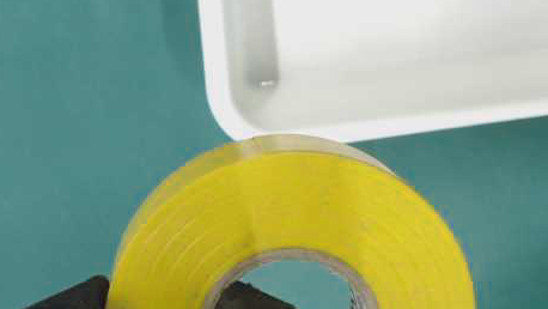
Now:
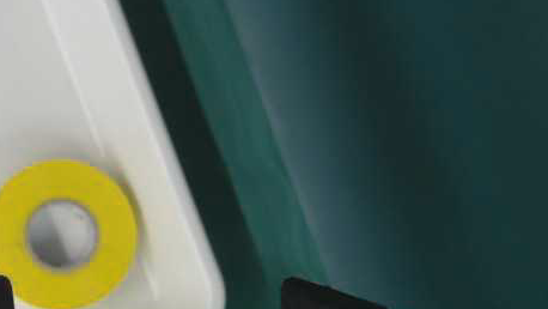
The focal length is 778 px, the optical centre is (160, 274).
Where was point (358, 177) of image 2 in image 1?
out of view
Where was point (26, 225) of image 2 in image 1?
out of view
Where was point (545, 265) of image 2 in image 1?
out of view
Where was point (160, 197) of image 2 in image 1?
out of view
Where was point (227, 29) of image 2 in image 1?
out of view
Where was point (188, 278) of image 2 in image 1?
out of view
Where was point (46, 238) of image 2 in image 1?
out of view
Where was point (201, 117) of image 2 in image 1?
out of view
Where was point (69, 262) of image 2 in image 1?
out of view
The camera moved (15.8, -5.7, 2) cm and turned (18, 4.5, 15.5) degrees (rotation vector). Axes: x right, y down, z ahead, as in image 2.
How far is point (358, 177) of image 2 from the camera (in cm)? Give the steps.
Match in image 1: out of view, so can't triangulate
Depth by eye ≈ 42.1 cm
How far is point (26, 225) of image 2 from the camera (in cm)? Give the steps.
Match in image 1: out of view, so can't triangulate
Depth by eye ≈ 37.4 cm
